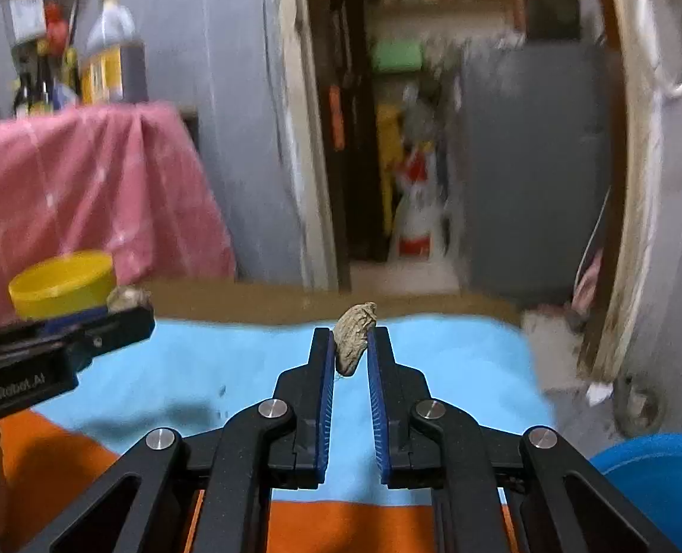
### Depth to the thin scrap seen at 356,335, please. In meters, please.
The thin scrap seen at 356,335 sits about 0.123 m away.

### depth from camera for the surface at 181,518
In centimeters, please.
It's 5.6 cm away.

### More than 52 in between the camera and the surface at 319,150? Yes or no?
No.

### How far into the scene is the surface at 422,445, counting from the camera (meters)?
Looks like 0.072 m.

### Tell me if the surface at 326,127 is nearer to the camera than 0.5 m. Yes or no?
No.

